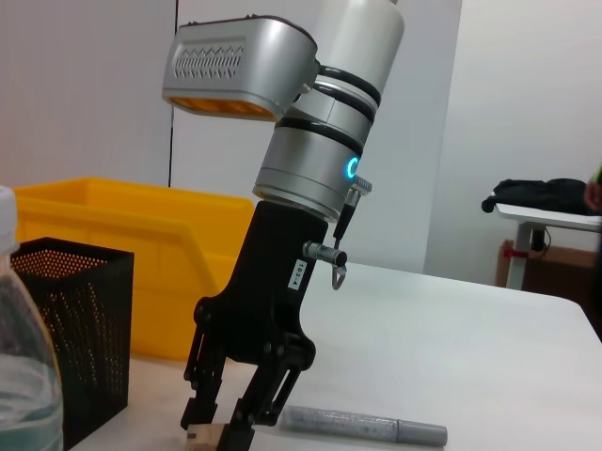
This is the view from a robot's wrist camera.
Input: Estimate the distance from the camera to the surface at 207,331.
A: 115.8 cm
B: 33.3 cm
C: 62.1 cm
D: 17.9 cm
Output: B
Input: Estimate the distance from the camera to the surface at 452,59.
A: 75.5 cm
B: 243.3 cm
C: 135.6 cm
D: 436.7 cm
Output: A
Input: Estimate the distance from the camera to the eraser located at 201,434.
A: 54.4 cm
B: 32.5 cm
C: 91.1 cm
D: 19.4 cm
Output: B
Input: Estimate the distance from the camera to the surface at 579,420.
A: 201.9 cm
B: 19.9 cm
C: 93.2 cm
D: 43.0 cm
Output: D
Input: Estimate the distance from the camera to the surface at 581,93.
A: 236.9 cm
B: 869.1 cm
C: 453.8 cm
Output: A
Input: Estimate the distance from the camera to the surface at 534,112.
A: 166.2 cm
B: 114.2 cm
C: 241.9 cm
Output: C
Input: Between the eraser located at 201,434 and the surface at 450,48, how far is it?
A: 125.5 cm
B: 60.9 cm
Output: B
